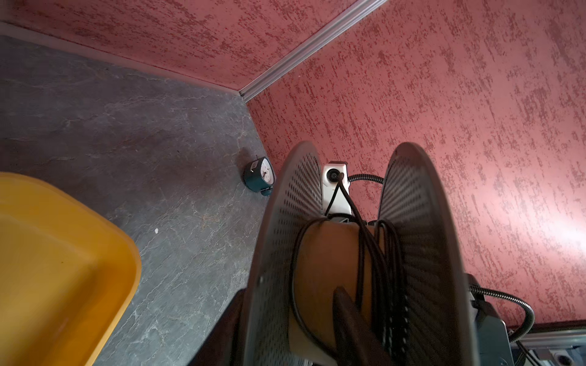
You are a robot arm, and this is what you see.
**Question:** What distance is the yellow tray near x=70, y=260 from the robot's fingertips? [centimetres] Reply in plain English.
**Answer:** Looks like 28.5 cm.

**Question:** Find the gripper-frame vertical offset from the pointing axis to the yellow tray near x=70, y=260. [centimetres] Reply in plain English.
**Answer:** You'd move 9.0 cm down.

